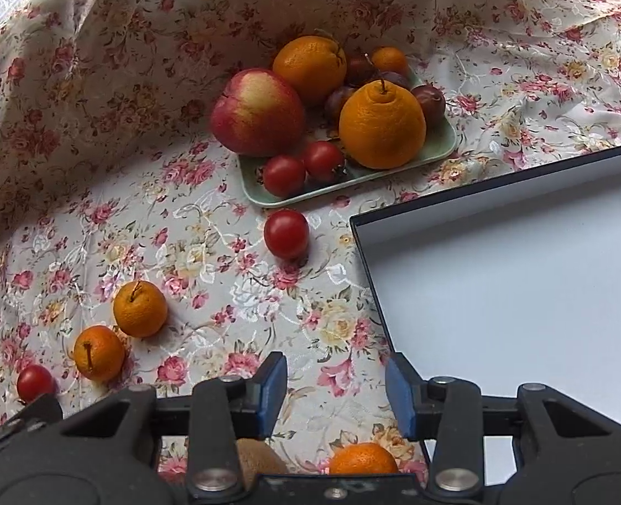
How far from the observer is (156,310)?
28.5 cm

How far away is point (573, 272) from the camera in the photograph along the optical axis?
0.261 meters

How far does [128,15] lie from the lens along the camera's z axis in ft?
0.976

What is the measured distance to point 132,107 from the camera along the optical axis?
0.359 metres

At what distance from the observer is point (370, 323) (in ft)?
0.901

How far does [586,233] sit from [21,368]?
0.502m

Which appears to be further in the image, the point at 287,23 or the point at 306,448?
the point at 287,23

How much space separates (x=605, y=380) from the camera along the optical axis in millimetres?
222

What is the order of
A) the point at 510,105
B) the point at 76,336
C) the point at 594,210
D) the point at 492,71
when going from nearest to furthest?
1. the point at 594,210
2. the point at 76,336
3. the point at 510,105
4. the point at 492,71

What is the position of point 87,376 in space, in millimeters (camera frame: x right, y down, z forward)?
(-168, 91, 266)

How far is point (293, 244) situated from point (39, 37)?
311 mm

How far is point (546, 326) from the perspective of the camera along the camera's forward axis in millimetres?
249

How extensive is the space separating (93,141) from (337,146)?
0.819ft

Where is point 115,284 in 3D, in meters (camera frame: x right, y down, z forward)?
(-0.168, 0.026, 0.327)

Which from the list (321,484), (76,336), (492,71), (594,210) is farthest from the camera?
(492,71)

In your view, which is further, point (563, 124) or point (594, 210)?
point (563, 124)

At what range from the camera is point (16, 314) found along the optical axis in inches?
12.86

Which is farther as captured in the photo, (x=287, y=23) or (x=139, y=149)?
(x=139, y=149)

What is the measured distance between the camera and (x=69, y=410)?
0.911 feet

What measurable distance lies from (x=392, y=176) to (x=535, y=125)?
0.149 meters

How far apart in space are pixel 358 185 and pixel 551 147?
176 millimetres

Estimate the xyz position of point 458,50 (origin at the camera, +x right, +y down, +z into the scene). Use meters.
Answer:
(0.157, -0.221, 0.390)

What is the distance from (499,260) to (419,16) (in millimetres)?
263
